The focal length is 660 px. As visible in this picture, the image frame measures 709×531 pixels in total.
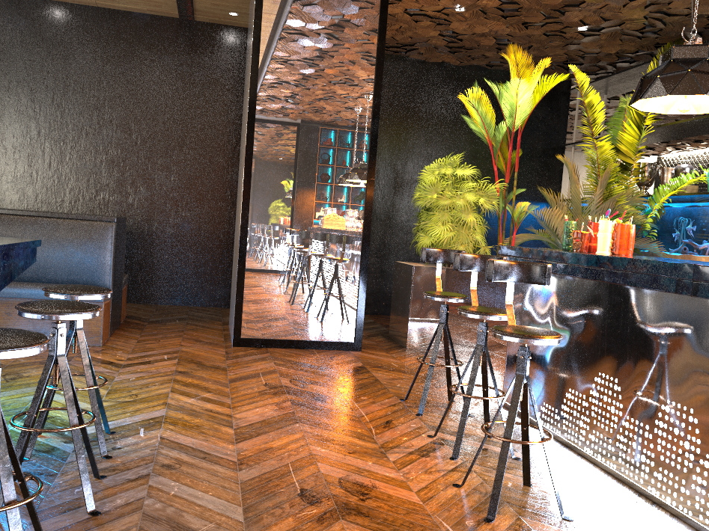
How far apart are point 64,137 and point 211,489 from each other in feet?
22.2

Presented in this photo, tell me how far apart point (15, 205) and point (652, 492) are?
7891 millimetres

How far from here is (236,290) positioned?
625 cm

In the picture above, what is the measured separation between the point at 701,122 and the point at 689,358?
5100mm

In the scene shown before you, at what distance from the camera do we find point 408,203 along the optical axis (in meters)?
9.41

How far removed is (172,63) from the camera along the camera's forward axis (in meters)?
8.62

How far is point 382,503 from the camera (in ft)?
9.62

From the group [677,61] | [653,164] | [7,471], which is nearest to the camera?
[7,471]

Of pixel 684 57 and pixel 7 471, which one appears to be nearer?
pixel 7 471

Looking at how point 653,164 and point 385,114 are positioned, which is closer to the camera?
point 653,164

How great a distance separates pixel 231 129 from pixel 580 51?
15.0ft

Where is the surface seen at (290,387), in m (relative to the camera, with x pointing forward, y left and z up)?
(4.88, 0.47, -0.90)

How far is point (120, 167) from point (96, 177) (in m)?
0.32

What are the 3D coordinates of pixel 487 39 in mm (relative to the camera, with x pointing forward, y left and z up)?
(8138, -1631, 2770)

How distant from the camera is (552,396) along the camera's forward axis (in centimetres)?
417

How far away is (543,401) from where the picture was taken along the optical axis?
4.28 meters

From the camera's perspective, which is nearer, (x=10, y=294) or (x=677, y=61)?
(x=677, y=61)

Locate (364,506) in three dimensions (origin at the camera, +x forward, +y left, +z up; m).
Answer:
(2.89, -0.04, -1.05)

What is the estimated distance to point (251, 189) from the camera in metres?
6.24

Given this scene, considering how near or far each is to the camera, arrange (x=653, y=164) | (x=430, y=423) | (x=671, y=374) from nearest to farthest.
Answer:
1. (x=671, y=374)
2. (x=430, y=423)
3. (x=653, y=164)

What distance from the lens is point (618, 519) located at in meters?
2.95

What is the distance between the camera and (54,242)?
6.01 meters

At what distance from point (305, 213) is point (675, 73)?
355 centimetres
